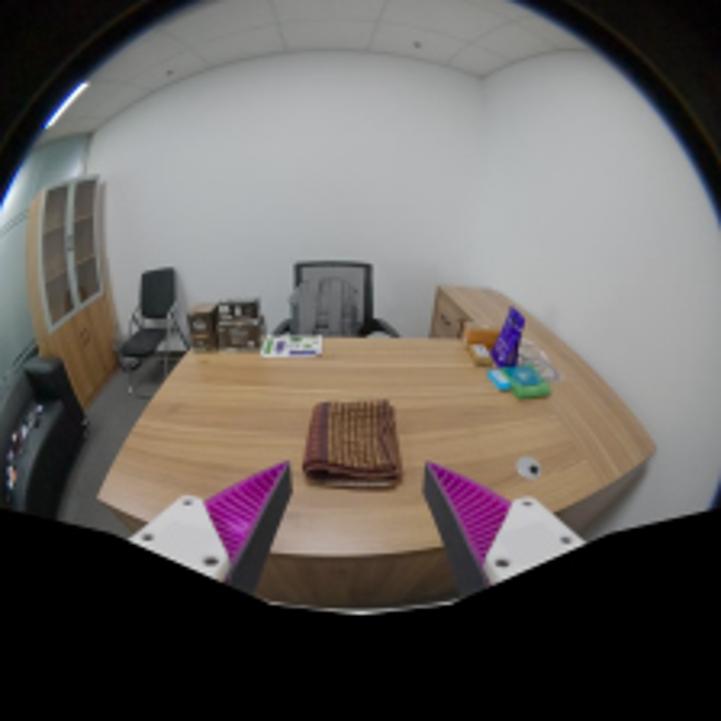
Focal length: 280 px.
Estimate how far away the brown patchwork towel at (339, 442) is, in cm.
52.9
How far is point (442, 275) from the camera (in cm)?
193.9
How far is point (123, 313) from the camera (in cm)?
179.0
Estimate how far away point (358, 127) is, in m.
1.344
